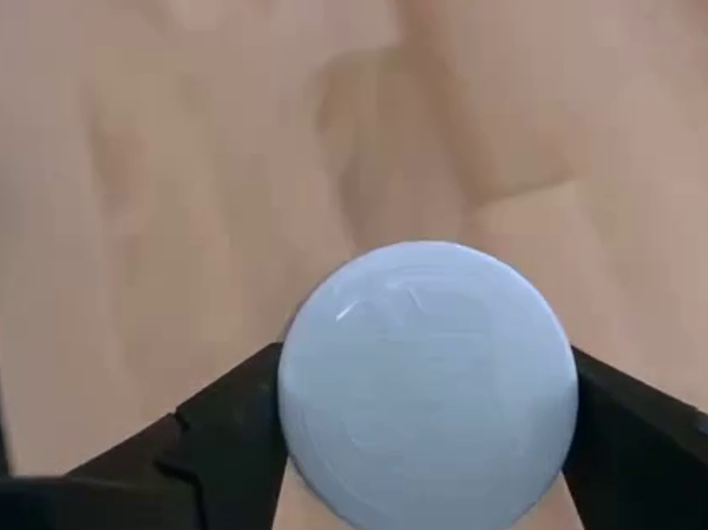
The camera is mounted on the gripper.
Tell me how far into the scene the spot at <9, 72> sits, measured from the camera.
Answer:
237 mm
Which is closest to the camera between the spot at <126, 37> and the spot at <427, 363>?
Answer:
the spot at <427, 363>
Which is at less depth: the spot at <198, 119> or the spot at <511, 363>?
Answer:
the spot at <511, 363>
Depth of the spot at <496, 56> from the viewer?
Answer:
225 mm
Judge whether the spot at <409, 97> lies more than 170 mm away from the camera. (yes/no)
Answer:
yes
